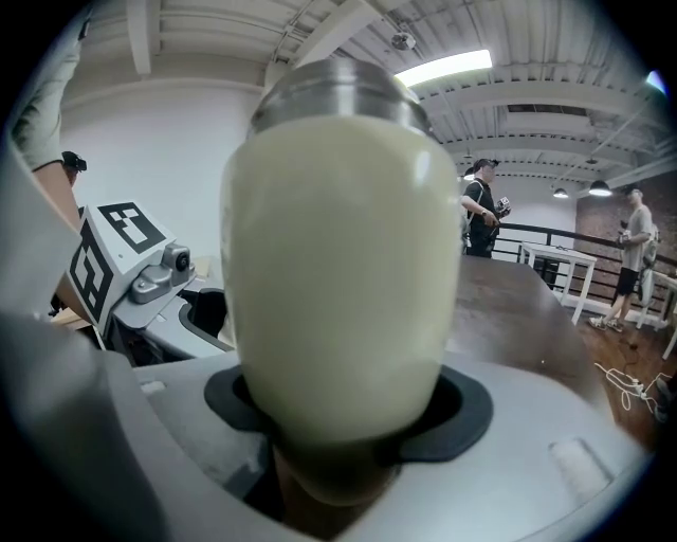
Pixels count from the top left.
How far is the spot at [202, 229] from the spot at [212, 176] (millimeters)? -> 512
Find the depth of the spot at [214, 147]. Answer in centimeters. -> 105.6
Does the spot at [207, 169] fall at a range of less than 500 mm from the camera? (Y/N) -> N
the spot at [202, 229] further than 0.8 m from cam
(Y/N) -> Y
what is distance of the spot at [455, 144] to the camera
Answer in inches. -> 109.0
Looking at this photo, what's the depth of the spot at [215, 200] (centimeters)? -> 121.2
